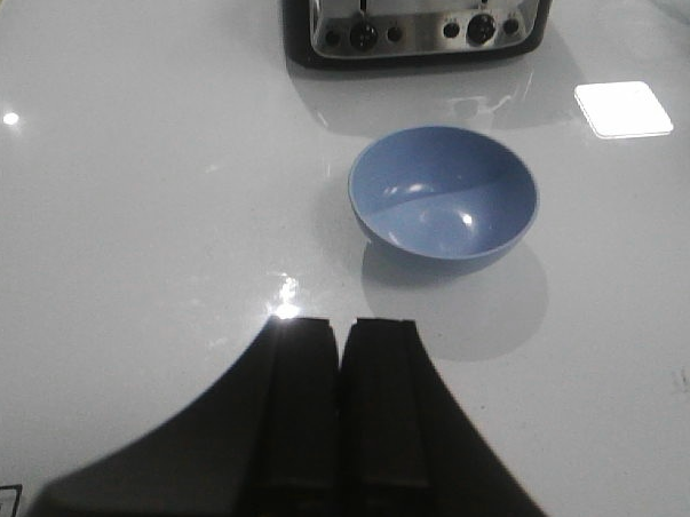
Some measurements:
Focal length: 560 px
Operator: Please estimate how far the surface at (485, 85) lies from the surface at (134, 431). [cm]
Robot: ~44.3 centimetres
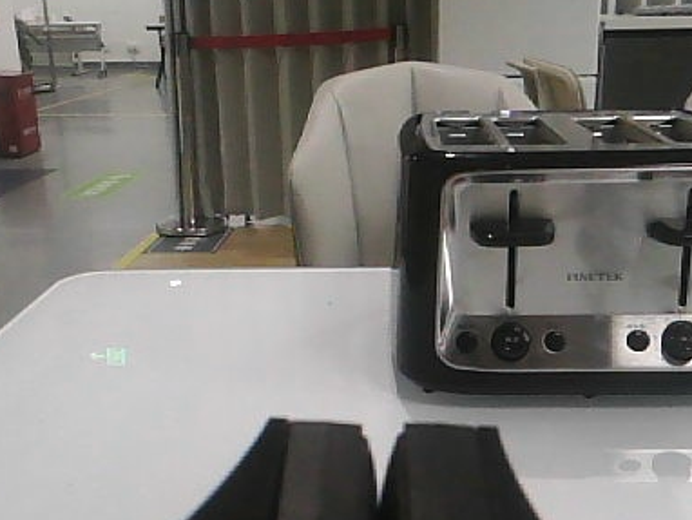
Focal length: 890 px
Operator: Please estimate how far the surface at (86, 471) lies from the surface at (169, 345). [cm]
Robot: ~20.5 centimetres
